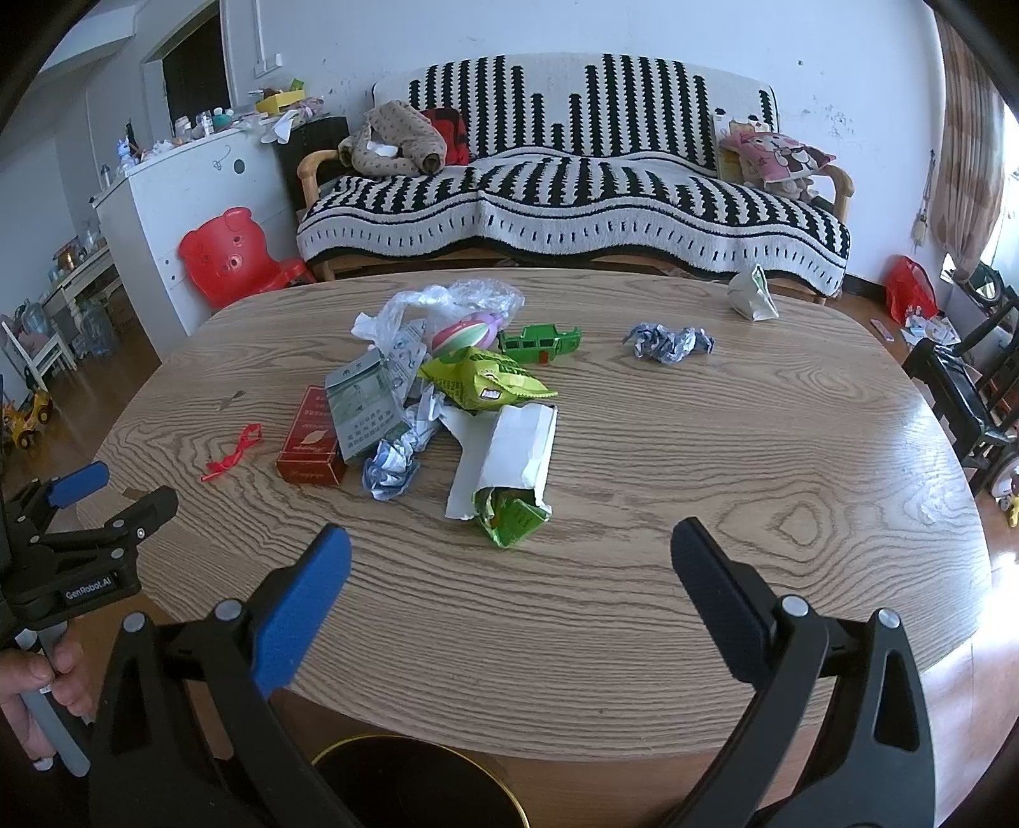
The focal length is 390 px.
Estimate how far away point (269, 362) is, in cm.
42.5
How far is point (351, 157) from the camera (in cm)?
101.6
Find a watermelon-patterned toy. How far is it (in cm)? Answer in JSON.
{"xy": [462, 335], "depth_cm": 32.2}
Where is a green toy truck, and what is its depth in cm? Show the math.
Location: (538, 344)
Edges: (500, 346), (580, 340)
Span in the image = sqrt((580 - 500)^2 + (346 - 340)^2) = 80 px
Real span: about 7.8 cm
Depth = focal length * real span / span in the image = 390 * 7.8 / 80 = 38.0 cm
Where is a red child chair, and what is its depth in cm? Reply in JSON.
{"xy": [229, 255], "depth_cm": 100.2}
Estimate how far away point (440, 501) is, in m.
0.271
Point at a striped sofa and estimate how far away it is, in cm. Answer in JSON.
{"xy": [572, 192], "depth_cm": 84.9}
